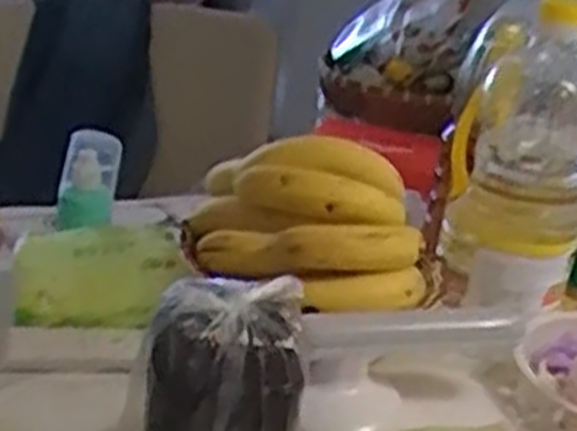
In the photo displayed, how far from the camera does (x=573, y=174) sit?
763mm

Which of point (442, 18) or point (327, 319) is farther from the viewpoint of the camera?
point (442, 18)

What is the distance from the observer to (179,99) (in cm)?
124.2

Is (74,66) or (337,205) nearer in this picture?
(337,205)

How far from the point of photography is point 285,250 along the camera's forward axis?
2.356 ft

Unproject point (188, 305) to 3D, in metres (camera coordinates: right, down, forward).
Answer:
(-0.049, 0.044, 0.513)

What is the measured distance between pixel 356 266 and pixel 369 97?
2.637ft

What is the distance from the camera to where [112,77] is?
1243mm

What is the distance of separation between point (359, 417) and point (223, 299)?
0.738 ft

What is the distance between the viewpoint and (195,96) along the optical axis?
1250 millimetres

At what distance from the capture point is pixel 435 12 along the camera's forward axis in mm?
1561

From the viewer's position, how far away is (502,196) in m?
0.795

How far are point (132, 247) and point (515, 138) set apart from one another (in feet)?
0.978

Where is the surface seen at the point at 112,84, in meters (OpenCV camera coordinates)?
(-0.211, -0.157, 1.250)

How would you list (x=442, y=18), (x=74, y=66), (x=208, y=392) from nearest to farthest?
(x=208, y=392) → (x=74, y=66) → (x=442, y=18)

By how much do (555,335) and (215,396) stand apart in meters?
0.383

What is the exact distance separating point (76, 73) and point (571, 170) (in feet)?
2.114

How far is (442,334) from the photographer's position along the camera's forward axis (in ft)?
2.330

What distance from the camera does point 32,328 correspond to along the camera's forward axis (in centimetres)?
75.7

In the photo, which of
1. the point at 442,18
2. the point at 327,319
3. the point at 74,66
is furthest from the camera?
the point at 442,18

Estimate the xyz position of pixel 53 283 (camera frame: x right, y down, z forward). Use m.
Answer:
(-0.173, 0.050, 0.767)

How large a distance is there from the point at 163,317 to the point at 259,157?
261 mm
